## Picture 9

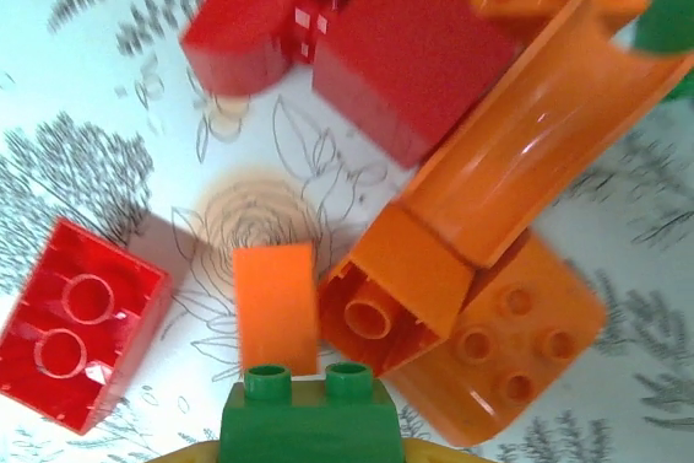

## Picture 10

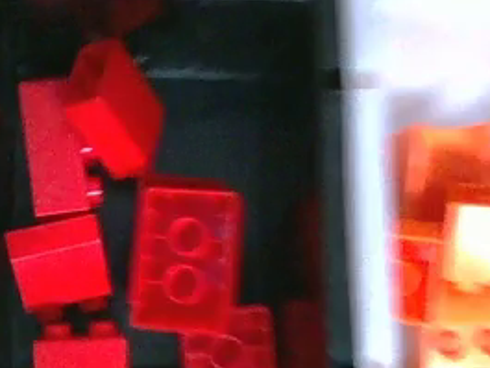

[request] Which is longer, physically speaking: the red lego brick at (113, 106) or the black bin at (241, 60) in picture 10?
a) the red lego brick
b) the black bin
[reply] b
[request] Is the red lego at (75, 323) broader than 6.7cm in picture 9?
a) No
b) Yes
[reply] a
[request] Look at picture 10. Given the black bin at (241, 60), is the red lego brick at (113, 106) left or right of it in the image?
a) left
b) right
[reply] a
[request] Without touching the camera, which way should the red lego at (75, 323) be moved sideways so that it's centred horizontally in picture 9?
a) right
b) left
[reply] a
